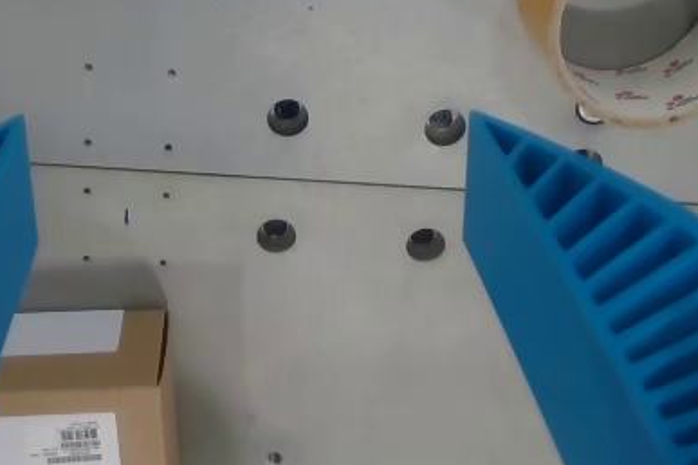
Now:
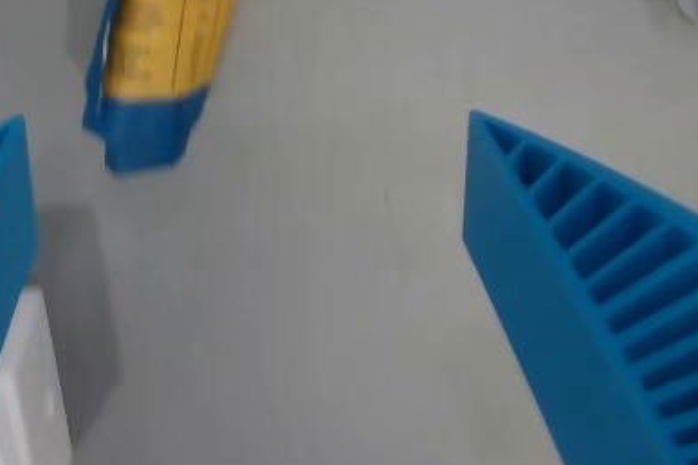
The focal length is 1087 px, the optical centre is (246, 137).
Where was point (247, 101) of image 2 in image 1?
out of view
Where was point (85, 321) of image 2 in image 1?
out of view
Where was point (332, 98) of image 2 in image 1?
out of view
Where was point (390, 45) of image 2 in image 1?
out of view
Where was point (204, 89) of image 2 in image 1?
out of view
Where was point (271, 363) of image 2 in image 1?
out of view
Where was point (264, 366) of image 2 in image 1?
out of view
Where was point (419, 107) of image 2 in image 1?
out of view
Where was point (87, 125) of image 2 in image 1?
out of view
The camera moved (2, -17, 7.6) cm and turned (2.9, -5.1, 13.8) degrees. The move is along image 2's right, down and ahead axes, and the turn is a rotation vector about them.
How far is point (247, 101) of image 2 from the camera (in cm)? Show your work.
In image 1: out of view, so can't triangulate
Estimated depth ≈ 32.8 cm
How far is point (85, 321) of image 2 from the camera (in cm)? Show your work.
In image 1: out of view, so can't triangulate
Estimated depth ≈ 35.2 cm
